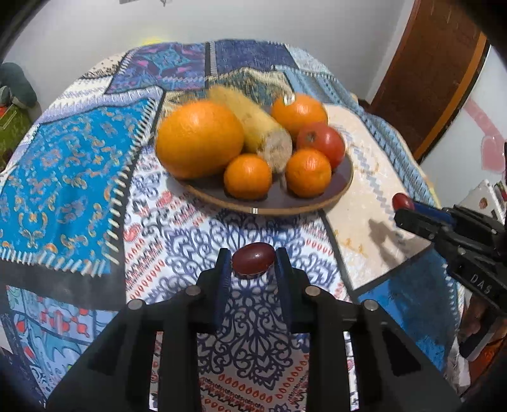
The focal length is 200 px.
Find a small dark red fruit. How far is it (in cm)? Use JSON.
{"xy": [253, 262], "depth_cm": 12.2}
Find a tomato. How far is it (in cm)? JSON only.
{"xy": [322, 144], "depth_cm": 15.4}
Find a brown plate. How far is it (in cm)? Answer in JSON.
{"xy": [317, 204], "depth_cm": 13.5}
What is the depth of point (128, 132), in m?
0.194
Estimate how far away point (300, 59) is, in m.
0.389
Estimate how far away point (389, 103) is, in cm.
143.2
